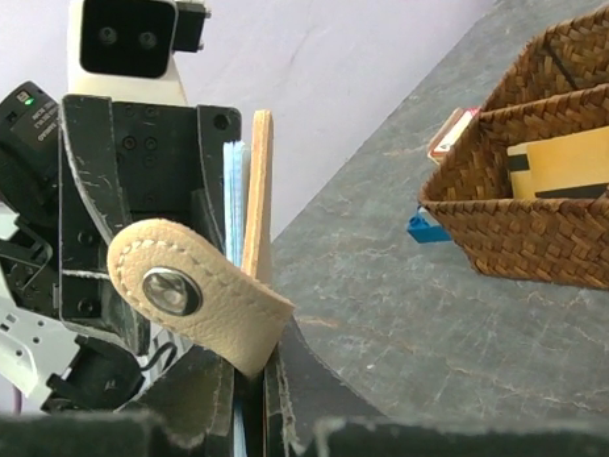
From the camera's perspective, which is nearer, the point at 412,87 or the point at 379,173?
the point at 379,173

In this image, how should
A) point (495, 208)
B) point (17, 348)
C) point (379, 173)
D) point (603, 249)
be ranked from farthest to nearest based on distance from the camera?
point (379, 173), point (17, 348), point (495, 208), point (603, 249)

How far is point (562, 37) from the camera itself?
18.32 inches

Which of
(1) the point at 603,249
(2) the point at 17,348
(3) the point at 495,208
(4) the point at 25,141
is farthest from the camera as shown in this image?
(2) the point at 17,348

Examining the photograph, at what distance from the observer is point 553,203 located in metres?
0.319

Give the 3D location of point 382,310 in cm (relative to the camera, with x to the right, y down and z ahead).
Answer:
(6.6, 7.1, 50.0)

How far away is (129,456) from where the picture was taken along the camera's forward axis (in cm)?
3.2

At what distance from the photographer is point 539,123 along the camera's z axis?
1.358ft

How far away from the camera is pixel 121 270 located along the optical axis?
0.083m

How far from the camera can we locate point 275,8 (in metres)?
0.820

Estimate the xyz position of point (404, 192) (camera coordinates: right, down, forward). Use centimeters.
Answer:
(10.6, -3.8, 62.4)

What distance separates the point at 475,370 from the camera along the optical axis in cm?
38.0

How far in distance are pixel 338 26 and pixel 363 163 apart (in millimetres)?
230

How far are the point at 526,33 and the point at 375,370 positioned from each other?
1.523 ft

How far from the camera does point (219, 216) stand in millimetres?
231

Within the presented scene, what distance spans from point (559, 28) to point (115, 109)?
1.201ft

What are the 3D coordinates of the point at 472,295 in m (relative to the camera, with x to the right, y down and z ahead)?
(0.124, 0.050, 0.433)

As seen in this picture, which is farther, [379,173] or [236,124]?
[379,173]

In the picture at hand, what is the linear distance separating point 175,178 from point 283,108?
0.615 meters

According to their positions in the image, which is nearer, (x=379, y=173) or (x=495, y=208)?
(x=495, y=208)

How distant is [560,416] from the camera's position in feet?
1.033

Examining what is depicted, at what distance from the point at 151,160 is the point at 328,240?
0.436 meters

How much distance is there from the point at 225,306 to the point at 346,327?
44.2 cm
